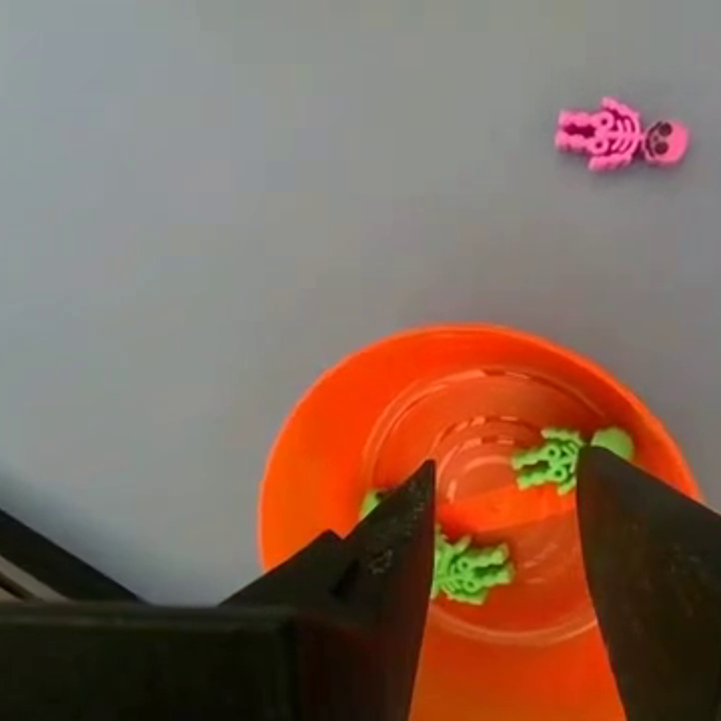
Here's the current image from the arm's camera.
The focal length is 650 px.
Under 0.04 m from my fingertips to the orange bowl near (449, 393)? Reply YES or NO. NO.
